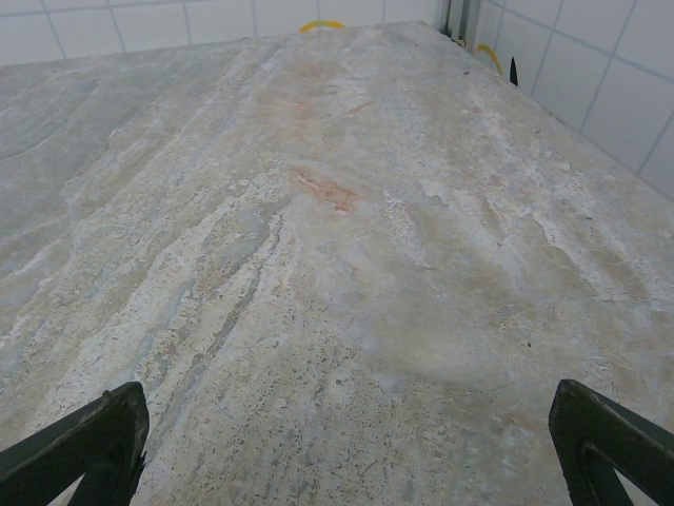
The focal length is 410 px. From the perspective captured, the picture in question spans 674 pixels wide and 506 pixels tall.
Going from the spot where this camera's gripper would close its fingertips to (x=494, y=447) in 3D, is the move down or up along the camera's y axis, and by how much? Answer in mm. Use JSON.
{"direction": "down", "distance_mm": 29}

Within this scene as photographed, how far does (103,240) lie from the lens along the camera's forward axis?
8.40 inches

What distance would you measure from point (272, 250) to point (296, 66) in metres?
0.246

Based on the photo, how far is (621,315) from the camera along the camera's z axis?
0.171 meters

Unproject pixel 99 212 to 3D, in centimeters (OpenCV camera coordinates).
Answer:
(-13.6, -2.3, 23.1)

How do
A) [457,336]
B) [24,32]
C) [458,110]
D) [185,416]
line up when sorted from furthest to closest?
[24,32] → [458,110] → [457,336] → [185,416]

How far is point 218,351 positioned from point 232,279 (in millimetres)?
38

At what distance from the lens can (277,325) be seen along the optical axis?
17.2 centimetres

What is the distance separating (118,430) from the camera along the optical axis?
84 millimetres

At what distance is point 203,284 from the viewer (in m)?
0.190

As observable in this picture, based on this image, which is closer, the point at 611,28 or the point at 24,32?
the point at 611,28

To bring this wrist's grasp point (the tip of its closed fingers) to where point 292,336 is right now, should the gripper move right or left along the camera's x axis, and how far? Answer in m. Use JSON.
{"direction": "left", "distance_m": 0.022}

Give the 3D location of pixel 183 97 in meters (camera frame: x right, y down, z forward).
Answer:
(-0.130, -0.129, 0.339)

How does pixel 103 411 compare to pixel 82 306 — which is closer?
pixel 103 411

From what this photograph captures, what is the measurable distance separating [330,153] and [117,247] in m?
0.137

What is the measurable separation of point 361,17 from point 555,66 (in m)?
0.230

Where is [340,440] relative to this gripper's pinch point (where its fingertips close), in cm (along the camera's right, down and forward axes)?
(-0.2, 2.8, 4.3)

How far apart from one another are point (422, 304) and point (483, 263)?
0.131 ft

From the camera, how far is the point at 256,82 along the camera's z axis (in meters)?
0.357

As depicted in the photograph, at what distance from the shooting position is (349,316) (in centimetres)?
17.4

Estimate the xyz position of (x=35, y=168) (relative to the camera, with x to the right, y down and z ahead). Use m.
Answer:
(-0.200, -0.056, 0.267)

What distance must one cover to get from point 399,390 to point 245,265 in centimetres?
9.3

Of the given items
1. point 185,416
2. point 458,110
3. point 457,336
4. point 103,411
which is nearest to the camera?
point 103,411

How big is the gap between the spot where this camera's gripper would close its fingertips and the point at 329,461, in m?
0.050

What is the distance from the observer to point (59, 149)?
28.3 cm

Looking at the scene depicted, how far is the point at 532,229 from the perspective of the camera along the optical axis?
0.210 metres

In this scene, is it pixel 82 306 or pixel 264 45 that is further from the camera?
pixel 264 45
